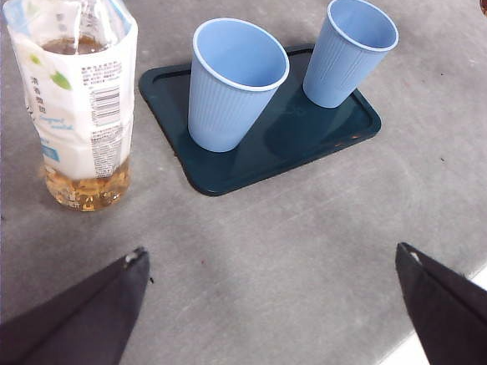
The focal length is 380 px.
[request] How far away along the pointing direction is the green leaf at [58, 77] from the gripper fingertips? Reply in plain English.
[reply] The green leaf at [58, 77] lies ahead of the gripper tips, along the gripper axis, by 9.2 centimetres.
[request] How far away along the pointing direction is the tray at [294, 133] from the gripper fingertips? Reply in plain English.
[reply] The tray at [294, 133] lies ahead of the gripper tips, along the gripper axis, by 31.5 centimetres.
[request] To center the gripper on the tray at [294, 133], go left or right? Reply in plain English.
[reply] Relative to the end effector, the tray at [294, 133] falls on the right.
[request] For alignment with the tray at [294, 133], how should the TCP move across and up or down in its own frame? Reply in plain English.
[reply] To line the gripper up with the tray at [294, 133] in its own frame, it should move 2.3 centimetres to the right and 4.7 centimetres down.
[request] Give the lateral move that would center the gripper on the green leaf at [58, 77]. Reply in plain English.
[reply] Measured sideways from the fingers, the position of the green leaf at [58, 77] is 11.0 centimetres to the left.
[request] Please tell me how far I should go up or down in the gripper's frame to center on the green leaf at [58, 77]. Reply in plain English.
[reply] For the arm to point straight at the green leaf at [58, 77], its up/down shift in the gripper's frame is 4.5 centimetres up.
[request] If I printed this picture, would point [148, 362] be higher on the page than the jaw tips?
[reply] No.
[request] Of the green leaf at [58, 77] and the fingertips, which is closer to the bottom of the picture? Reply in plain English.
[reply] The fingertips are closer to the bottom edge than the green leaf at [58, 77].
